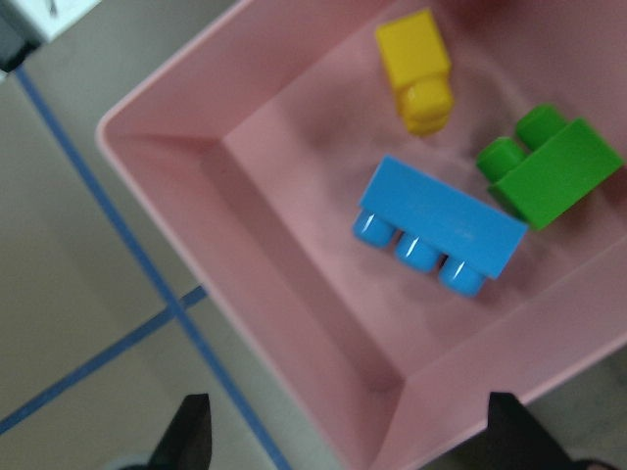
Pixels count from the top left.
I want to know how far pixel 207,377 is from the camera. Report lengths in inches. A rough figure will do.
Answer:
Around 14 in.
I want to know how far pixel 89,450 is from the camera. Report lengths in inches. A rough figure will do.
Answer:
Around 14 in.
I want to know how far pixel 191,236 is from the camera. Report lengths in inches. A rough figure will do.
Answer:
Around 10 in.
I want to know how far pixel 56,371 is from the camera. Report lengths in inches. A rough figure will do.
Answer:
Around 14 in.
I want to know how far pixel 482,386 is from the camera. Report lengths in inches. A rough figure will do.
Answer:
Around 10 in.
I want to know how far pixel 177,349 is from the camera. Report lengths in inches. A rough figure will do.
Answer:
Around 14 in.
